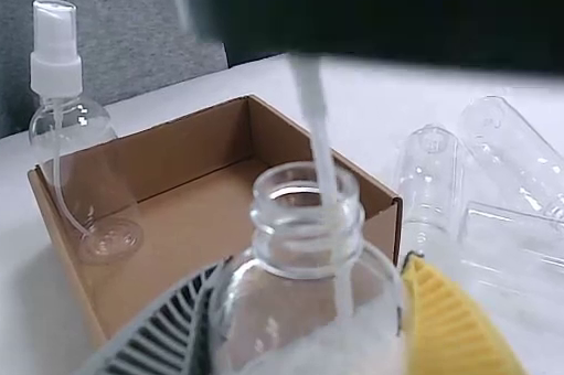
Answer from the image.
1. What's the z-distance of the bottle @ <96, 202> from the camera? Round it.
0.30 metres
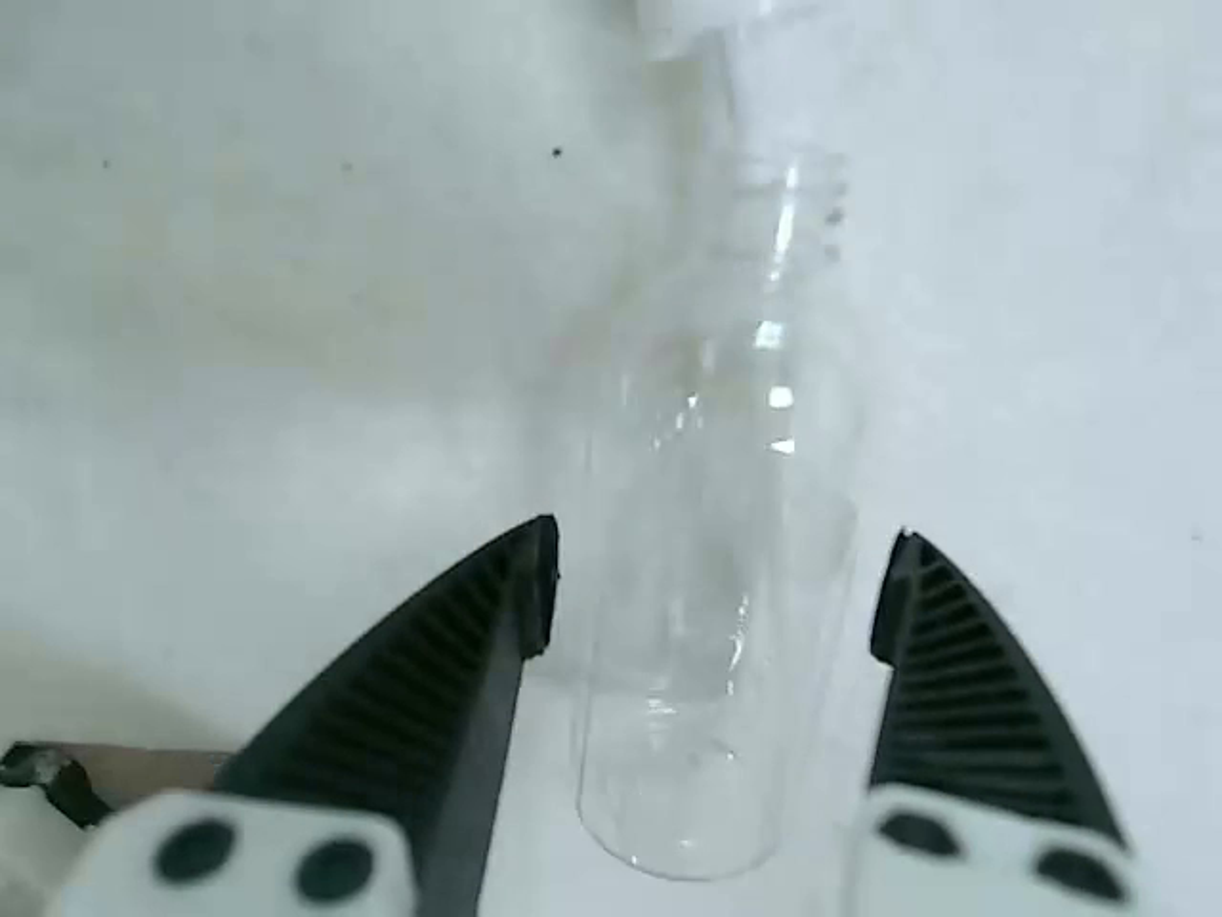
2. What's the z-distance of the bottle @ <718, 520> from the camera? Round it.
0.15 metres
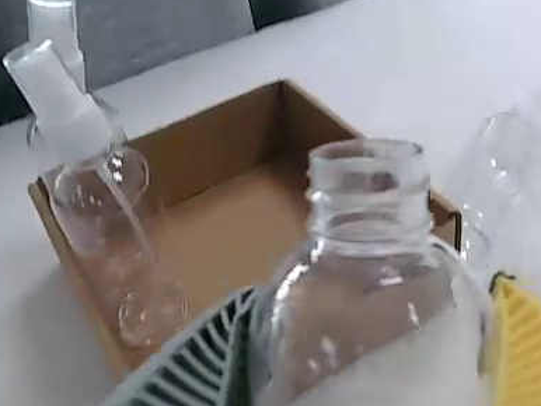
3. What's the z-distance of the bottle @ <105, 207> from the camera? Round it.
0.29 metres
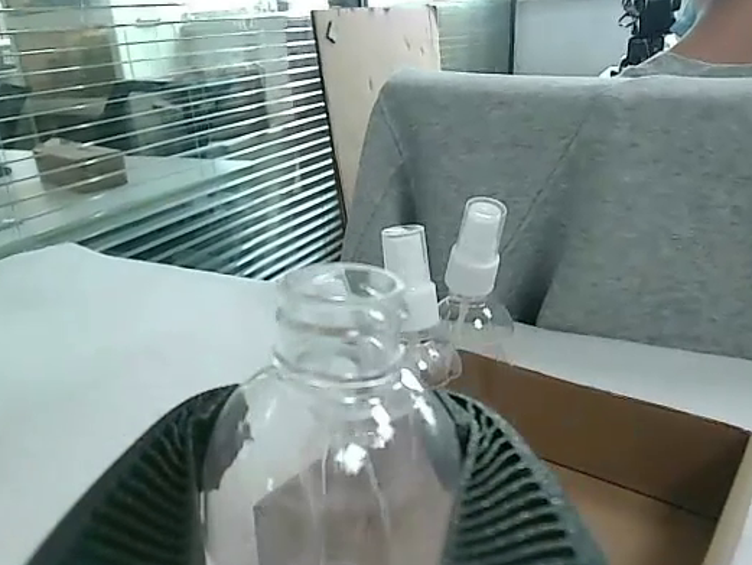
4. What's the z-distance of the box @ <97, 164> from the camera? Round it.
0.96 metres
